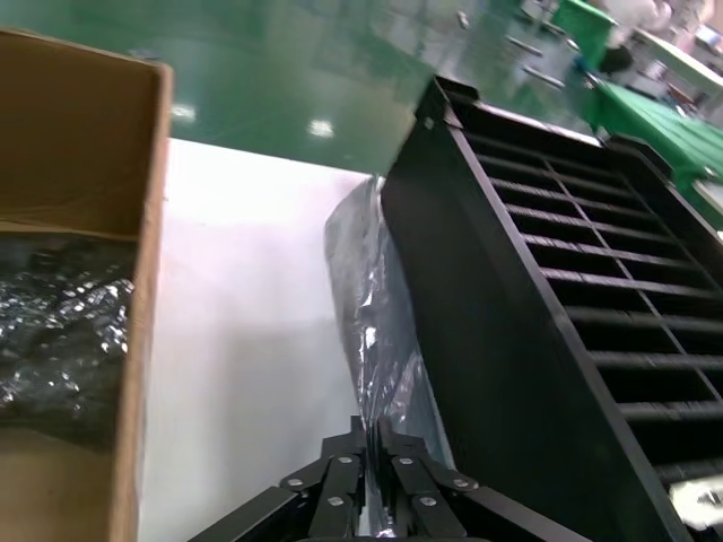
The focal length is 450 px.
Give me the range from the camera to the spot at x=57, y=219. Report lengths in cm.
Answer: Approximately 34.2 centimeters
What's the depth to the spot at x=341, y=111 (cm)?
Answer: Approximately 244.4 centimeters
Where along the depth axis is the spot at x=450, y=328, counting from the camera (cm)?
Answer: Approximately 37.9 centimeters
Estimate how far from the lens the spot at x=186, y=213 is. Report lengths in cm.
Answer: Approximately 41.1 centimeters
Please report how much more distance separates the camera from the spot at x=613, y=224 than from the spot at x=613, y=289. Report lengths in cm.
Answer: Approximately 11.1 centimeters
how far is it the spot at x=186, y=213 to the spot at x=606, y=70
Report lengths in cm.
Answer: Approximately 567.2 centimeters
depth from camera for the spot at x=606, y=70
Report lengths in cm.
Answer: Approximately 481.3 centimeters
